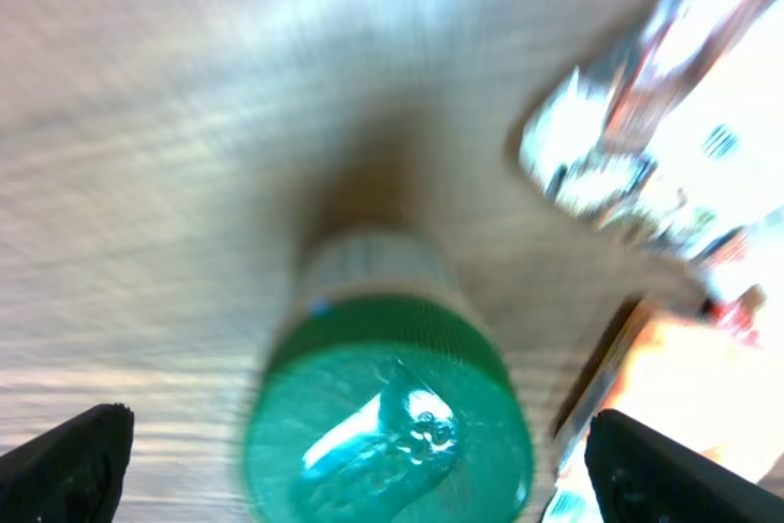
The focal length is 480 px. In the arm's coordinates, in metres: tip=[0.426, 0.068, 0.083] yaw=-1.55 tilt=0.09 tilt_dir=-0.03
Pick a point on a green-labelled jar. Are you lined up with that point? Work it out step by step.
Green-labelled jar: pixel (386, 434)
Spot straight below the gripper: (360, 416)
Gap right in the picture ≈ 0.005 m
Gap up in the picture ≈ -0.004 m
Picture right, in the arm's axes = (cos(yaw), sin(yaw)) = (cos(-1.55), sin(-1.55)) = (0.021, -1.000)
Picture up, in the arm's axes = (-sin(yaw), cos(yaw)) = (1.000, 0.021)
Move = gap right · picture right + gap up · picture up = 0.005 · (0.021, -1.000) + (-0.004) · (1.000, 0.021) = (-0.004, -0.005) m
Goal = tip + move = (0.426, 0.068) + (-0.004, -0.005) = (0.422, 0.063) m
Length of the move = √((-0.004)² + (-0.005)²) = 0.006 m
Lined up (within 0.02 m)? 0.006 < 0.02, so yes
